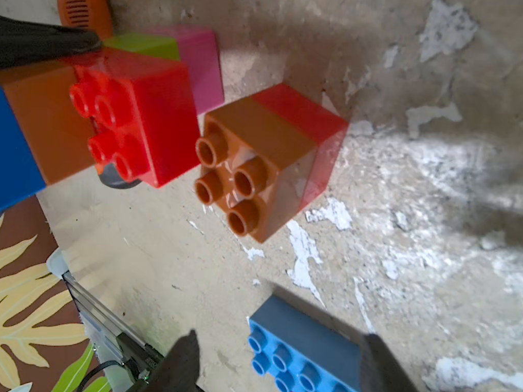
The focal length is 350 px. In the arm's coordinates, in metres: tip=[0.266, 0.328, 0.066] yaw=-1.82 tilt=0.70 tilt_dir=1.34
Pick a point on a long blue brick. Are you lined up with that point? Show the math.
Long blue brick: at (305, 358)
Going straight down, the gripper lands at: (372, 245)
Gap right in the image ≈ -0.017 m
Gap up in the image ≈ -0.060 m
Image right, in the arm's axes = (cos(yaw), sin(yaw)) = (cos(-1.82), sin(-1.82)) = (-0.247, -0.969)
Image up, in the arm's axes = (-sin(yaw), cos(yaw)) = (0.969, -0.247)
Move = gap right × image right + gap up × image up = -0.017 × (-0.247, -0.969) + (-0.060) × (0.969, -0.247) = (-0.054, 0.031) m
Target = tip + move = (0.266, 0.328) + (-0.054, 0.031) = (0.212, 0.359) m
Length of the move = √((-0.054)² + 0.031²) = 0.062 m
Lined up (within 0.02 m)? 0.062 ≥ 0.02, so no
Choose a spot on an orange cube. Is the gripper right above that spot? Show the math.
Orange cube: at (260, 165)
Going straight down, the gripper lands at: (372, 245)
Gap right in the image ≈ -0.021 m
Gap up in the image ≈ 0.041 m
Image right, in the arm's axes = (cos(yaw), sin(yaw)) = (cos(-1.82), sin(-1.82)) = (-0.247, -0.969)
Image up, in the arm's axes = (-sin(yaw), cos(yaw)) = (0.969, -0.247)
Move = gap right × image right + gap up × image up = -0.021 × (-0.247, -0.969) + 0.041 × (0.969, -0.247) = (0.045, 0.010) m
Target = tip + move = (0.266, 0.328) + (0.045, 0.010) = (0.311, 0.338) m
Length of the move = √(0.045² + 0.010²) = 0.046 m
Lined up (within 0.02 m)? 0.046 ≥ 0.02, so no
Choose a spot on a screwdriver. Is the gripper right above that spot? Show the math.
Screwdriver: at (80, 6)
Going straight down, the gripper lands at: (372, 245)
Gap right in the image ≈ -0.163 m
Gap up in the image ≈ 0.071 m
Image right, in the arm's axes = (cos(yaw), sin(yaw)) = (cos(-1.82), sin(-1.82)) = (-0.247, -0.969)
Image up, in the arm's axes = (-sin(yaw), cos(yaw)) = (0.969, -0.247)
Move = gap right × image right + gap up × image up = -0.163 × (-0.247, -0.969) + 0.071 × (0.969, -0.247) = (0.109, 0.140) m
Target = tip + move = (0.266, 0.328) + (0.109, 0.140) = (0.375, 0.468) m
Length of the move = √(0.109² + 0.140²) = 0.177 m
Lined up (within 0.02 m)? 0.177 ≥ 0.02, so no
